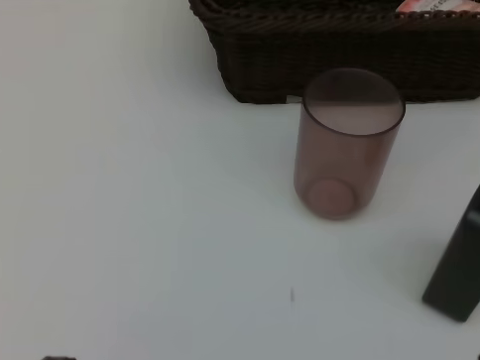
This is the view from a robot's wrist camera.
object length the cup - 11.1 cm.
breadth of the cup - 6.4 cm.
